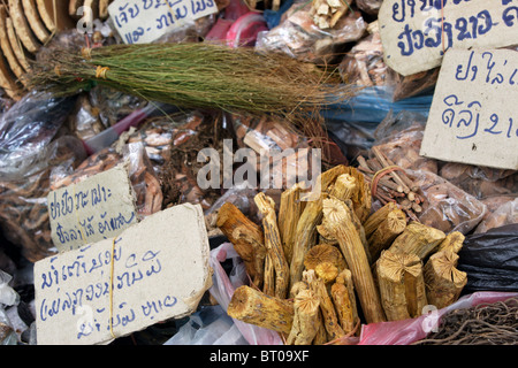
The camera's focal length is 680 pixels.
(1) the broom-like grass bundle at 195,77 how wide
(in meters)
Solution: Around 0.090 m.
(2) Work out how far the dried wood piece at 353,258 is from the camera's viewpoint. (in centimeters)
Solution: Around 67.0 cm.
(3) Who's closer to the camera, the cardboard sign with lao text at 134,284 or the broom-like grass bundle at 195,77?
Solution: The cardboard sign with lao text.
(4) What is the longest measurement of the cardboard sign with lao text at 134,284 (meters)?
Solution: Around 0.194 m.
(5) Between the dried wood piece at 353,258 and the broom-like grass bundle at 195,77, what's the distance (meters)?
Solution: Around 0.381 m.
